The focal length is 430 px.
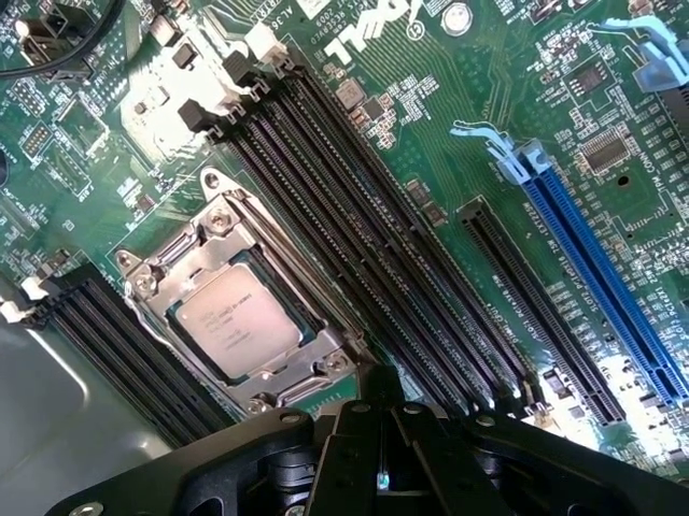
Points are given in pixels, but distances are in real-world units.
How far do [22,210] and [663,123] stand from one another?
0.235 m

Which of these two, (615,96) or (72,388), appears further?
(72,388)

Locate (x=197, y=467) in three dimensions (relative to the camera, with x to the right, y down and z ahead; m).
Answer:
(-0.029, 0.041, 0.084)

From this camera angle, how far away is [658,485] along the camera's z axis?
77mm

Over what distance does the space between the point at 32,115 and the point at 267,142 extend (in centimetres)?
9.8

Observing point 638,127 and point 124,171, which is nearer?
point 638,127

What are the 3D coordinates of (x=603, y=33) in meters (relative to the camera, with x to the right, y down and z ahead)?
(0.069, -0.061, 0.112)

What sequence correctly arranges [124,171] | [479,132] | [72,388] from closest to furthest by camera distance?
[479,132]
[124,171]
[72,388]

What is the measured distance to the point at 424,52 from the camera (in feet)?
0.403

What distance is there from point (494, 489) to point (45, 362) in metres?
0.204

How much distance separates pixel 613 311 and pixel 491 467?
0.216 feet

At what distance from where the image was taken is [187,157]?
152mm

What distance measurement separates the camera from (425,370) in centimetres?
15.8

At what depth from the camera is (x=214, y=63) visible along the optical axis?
0.137 m

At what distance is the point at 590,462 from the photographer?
0.085m

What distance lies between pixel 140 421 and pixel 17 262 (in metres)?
0.095

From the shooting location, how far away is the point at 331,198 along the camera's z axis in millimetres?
144

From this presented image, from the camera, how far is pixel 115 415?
206 mm

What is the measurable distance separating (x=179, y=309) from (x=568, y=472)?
14.3cm

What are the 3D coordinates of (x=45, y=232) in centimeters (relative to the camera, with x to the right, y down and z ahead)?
(-12.8, -1.3, 18.0)

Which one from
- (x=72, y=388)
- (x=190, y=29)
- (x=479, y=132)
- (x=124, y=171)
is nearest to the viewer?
(x=479, y=132)

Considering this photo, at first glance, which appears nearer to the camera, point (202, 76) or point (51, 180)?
point (202, 76)

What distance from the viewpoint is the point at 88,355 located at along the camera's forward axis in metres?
0.197
